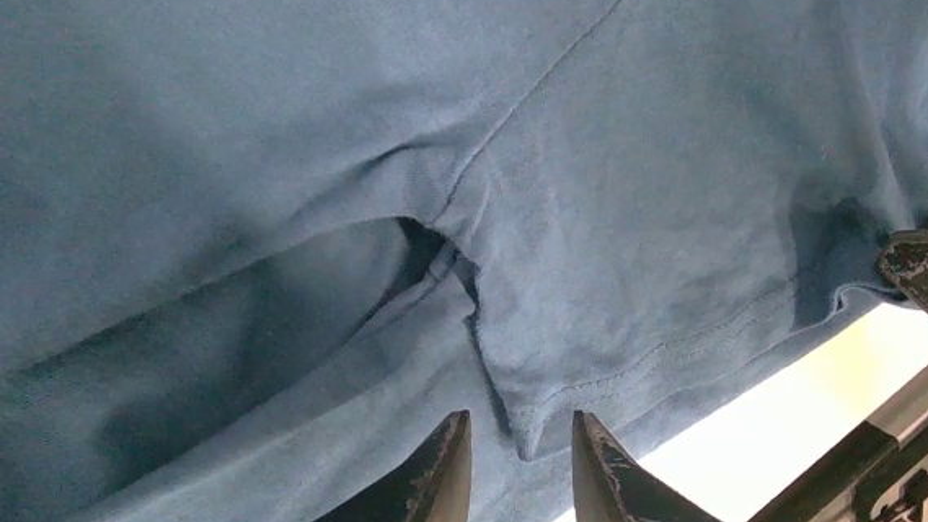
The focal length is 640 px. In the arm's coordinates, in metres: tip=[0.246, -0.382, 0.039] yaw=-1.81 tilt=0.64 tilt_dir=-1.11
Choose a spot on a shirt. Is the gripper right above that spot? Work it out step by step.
Shirt: pixel (540, 359)
Going straight down, the gripper lands at: (472, 372)
Gap right in the image ~ 0.017 m
Gap up in the image ~ 0.003 m
Image right, in the arm's axes = (cos(yaw), sin(yaw)) = (cos(-1.81), sin(-1.81)) = (-0.237, -0.972)
Image up, in the arm's axes = (-sin(yaw), cos(yaw)) = (0.972, -0.237)
Move = gap right * image right + gap up * image up = 0.017 * (-0.237, -0.972) + 0.003 * (0.972, -0.237) = (-0.001, -0.017) m
Target = tip + move = (0.246, -0.382) + (-0.001, -0.017) = (0.245, -0.399) m
Length of the move = sqrt((-0.001)**2 + (-0.017)**2) = 0.017 m
Lined up (within 0.02 m)? 0.017 < 0.02, so yes
